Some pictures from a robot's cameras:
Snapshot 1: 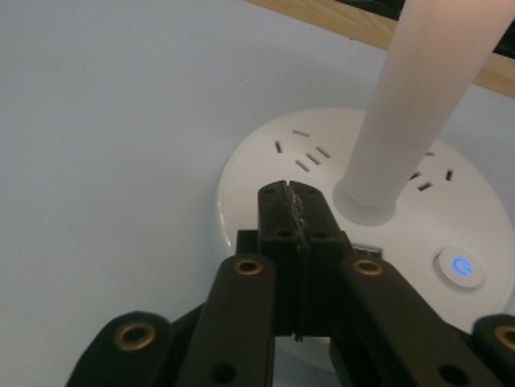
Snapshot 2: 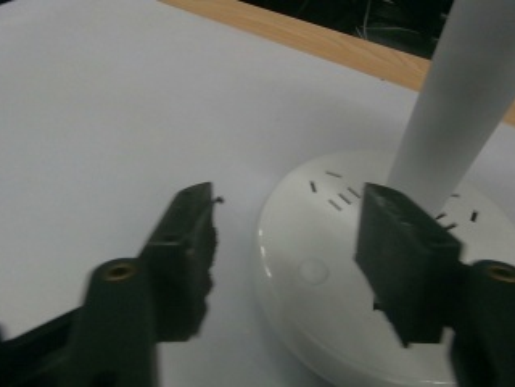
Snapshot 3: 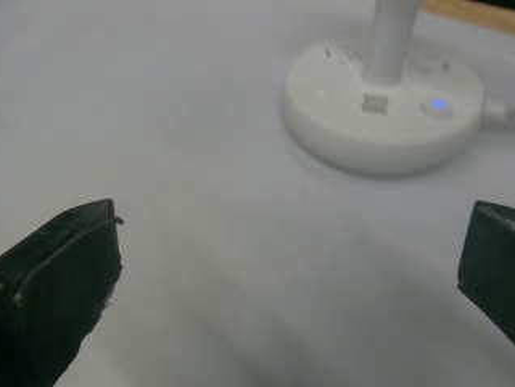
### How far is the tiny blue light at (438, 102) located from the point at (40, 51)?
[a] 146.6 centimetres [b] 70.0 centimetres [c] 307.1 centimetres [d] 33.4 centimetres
[d] 33.4 centimetres

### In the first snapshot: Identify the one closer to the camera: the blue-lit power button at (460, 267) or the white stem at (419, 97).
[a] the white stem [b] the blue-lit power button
[a] the white stem

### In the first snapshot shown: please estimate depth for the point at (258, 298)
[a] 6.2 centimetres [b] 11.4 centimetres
[a] 6.2 centimetres

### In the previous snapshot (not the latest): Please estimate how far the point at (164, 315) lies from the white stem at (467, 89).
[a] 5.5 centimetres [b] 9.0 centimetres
[b] 9.0 centimetres

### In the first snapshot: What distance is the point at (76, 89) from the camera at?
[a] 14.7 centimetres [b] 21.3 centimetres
[b] 21.3 centimetres

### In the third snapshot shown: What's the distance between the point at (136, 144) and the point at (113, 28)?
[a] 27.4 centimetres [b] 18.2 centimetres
[b] 18.2 centimetres

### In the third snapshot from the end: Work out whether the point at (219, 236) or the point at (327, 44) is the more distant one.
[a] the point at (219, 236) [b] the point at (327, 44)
[b] the point at (327, 44)

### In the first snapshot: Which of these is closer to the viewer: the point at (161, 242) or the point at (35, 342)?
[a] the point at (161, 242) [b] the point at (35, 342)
[b] the point at (35, 342)

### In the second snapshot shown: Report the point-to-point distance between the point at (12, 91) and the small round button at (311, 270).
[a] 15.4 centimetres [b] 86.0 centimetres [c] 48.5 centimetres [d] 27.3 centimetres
[d] 27.3 centimetres

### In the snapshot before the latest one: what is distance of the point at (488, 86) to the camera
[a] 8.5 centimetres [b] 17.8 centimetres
[a] 8.5 centimetres

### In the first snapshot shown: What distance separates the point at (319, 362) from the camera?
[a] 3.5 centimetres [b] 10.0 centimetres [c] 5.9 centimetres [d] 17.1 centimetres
[b] 10.0 centimetres

